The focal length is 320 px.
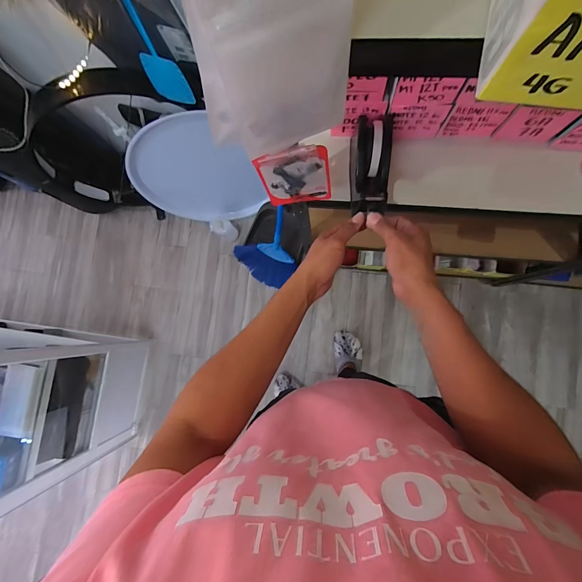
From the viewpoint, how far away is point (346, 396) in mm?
365

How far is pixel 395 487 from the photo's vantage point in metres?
0.201

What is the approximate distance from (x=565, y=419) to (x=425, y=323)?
1355 millimetres

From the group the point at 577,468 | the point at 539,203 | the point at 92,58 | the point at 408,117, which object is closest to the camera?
the point at 577,468

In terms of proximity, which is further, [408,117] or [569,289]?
[569,289]

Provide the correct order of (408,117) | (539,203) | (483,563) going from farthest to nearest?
(539,203), (408,117), (483,563)

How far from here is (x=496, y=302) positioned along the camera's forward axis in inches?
52.05

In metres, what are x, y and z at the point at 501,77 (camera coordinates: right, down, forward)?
(0.141, -0.143, 0.216)

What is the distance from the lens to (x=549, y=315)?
1314 mm

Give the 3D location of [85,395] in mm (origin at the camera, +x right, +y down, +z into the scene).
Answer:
(-703, 357, 1104)

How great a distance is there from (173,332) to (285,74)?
1.358m

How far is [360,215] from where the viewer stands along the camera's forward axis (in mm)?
492

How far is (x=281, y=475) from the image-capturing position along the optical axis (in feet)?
0.724

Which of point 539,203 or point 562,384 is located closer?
point 539,203

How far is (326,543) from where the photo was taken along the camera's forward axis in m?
0.174

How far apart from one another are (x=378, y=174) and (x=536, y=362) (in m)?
1.283

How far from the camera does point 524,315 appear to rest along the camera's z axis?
1323 millimetres

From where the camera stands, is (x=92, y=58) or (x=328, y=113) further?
(x=92, y=58)

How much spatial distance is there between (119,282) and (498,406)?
5.098ft

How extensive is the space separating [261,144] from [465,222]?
0.761 meters

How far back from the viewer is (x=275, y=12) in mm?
219

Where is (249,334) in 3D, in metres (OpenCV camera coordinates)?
(-0.054, 0.056, 0.419)

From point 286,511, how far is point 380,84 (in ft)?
1.763
